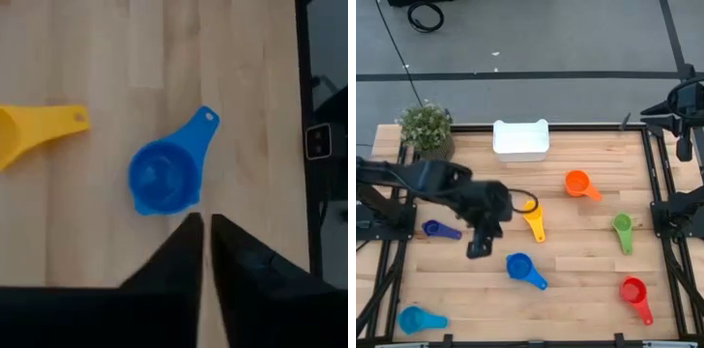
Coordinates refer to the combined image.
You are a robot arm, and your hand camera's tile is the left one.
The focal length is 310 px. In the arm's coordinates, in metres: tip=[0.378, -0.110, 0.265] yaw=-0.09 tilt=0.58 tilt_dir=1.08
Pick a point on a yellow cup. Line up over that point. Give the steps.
Yellow cup: pixel (2, 133)
Spot straight below the gripper: (135, 232)
Offset right in the image ≈ -0.147 m
Offset up in the image ≈ 0.103 m
Image right, in the arm's axes = (cos(yaw), sin(yaw)) = (cos(-0.09), sin(-0.09)) = (0.996, -0.090)
Image up, in the arm's axes = (-sin(yaw), cos(yaw)) = (0.090, 0.996)
Move = offset right × image right + offset up × image up = -0.147 × (0.996, -0.090) + 0.103 × (0.090, 0.996) = (-0.137, 0.116) m
Goal = tip + move = (0.378, -0.110) + (-0.137, 0.116) = (0.241, 0.006) m
Length of the move = √((-0.137)² + 0.116²) = 0.180 m
Lined up to begin with (within 0.02 m)? 0.180 ≥ 0.02, so no
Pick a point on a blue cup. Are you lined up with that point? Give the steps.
Blue cup: pixel (163, 176)
Spot straight below the gripper: (135, 232)
Offset right in the image ≈ 0.030 m
Offset up in the image ≈ 0.066 m
Image right, in the arm's axes = (cos(yaw), sin(yaw)) = (cos(-0.09), sin(-0.09)) = (0.996, -0.090)
Image up, in the arm's axes = (-sin(yaw), cos(yaw)) = (0.090, 0.996)
Move = offset right × image right + offset up × image up = 0.030 × (0.996, -0.090) + 0.066 × (0.090, 0.996) = (0.036, 0.063) m
Goal = tip + move = (0.378, -0.110) + (0.036, 0.063) = (0.414, -0.047) m
Length of the move = √(0.036² + 0.063²) = 0.073 m
Lined up (within 0.02 m)? 0.073 ≥ 0.02, so no
